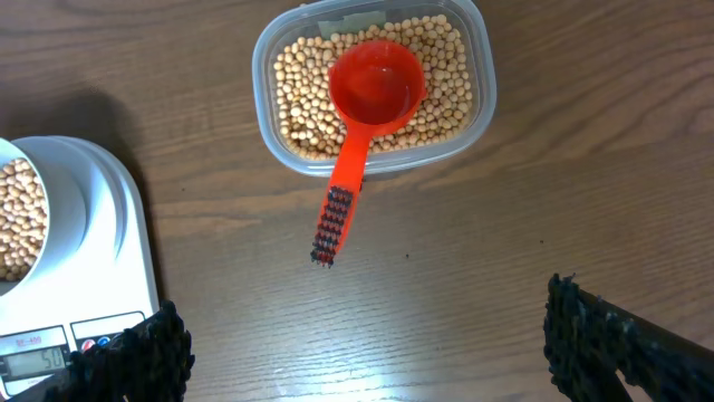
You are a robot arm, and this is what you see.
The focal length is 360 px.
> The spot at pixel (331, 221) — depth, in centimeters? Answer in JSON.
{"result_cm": 23.0}
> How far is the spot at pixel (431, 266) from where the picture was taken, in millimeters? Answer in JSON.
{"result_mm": 305}
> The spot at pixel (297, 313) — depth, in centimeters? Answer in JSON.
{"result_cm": 31.2}
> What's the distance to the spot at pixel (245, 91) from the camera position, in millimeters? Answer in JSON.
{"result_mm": 323}
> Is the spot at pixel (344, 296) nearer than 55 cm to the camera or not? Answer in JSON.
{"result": true}
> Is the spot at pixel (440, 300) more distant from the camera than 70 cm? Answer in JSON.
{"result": false}
